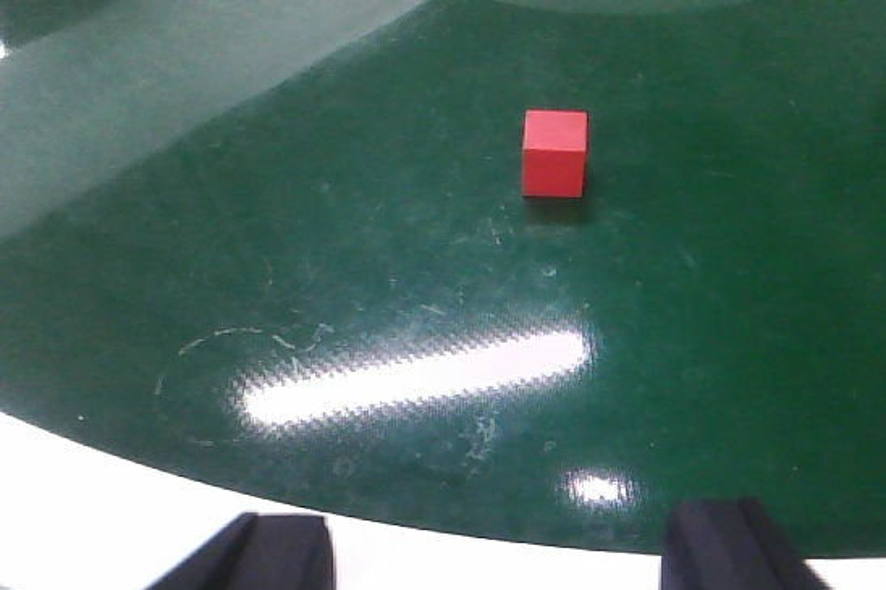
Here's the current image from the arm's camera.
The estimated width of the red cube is 3.6 cm.
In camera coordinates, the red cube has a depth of 45.2 cm.
